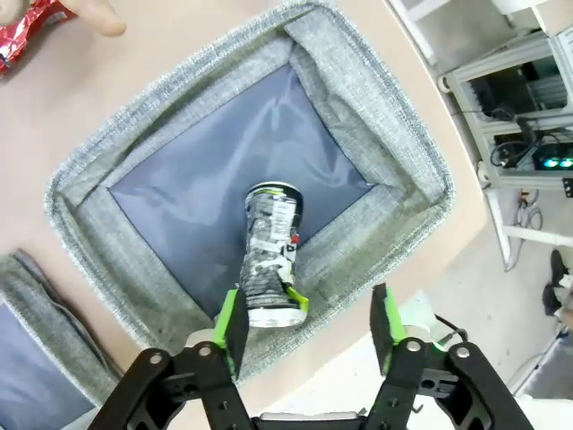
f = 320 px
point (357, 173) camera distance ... 327 millimeters
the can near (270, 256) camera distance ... 247 millimeters
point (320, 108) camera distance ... 298 millimeters
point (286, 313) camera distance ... 220 millimeters
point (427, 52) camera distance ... 1264 millimeters
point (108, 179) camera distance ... 258 millimeters
